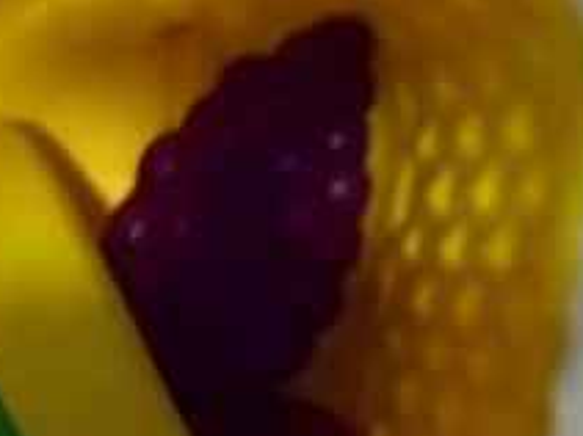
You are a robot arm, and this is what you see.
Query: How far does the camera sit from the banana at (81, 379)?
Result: roughly 237 millimeters
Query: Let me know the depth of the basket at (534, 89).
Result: roughly 238 millimeters
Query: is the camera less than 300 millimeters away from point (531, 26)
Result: yes
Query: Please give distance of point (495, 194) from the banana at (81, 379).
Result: roughly 106 millimeters
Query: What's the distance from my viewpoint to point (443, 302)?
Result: roughly 265 millimeters
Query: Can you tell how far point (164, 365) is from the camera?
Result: roughly 261 millimeters
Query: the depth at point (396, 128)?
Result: roughly 294 millimeters
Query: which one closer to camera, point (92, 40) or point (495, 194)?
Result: point (495, 194)
